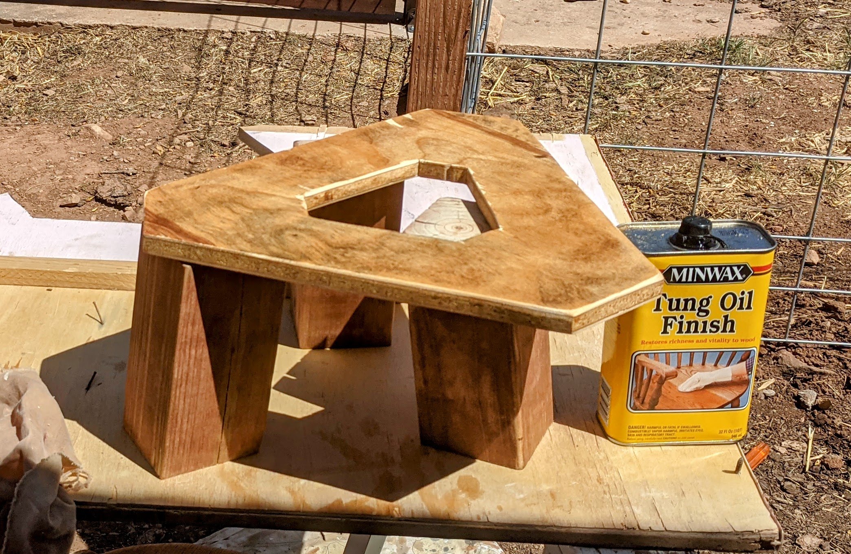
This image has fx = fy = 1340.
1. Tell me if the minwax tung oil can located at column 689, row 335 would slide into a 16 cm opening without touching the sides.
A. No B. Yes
B
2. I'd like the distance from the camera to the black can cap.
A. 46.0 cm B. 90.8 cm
B
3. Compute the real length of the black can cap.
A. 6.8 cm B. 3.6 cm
B
